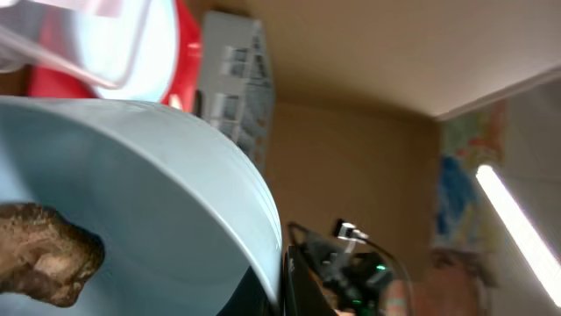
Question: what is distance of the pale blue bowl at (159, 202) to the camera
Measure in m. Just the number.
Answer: 0.125

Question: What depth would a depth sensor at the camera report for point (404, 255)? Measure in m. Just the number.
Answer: 1.062

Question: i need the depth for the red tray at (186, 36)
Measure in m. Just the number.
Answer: 0.470

